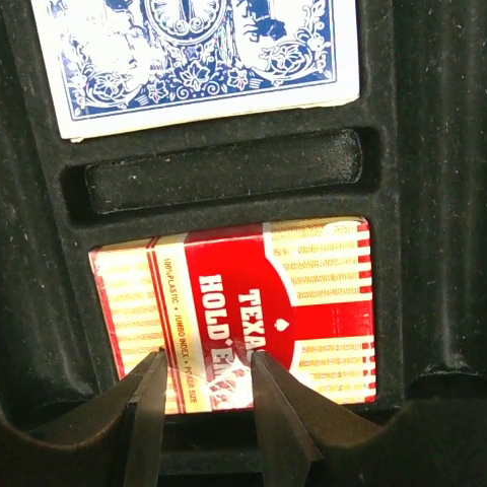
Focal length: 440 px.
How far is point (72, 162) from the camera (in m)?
0.140
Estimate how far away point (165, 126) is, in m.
0.138
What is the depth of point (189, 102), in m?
0.130
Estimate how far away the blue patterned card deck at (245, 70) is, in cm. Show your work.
Actual size ≈ 9.0 cm
Edges: (48, 70), (358, 70)
Size in the image = 358 - 48 = 310 px
Depth = focal length * actual size / size in the image = 440 * 9.0 / 310 = 12.8 cm
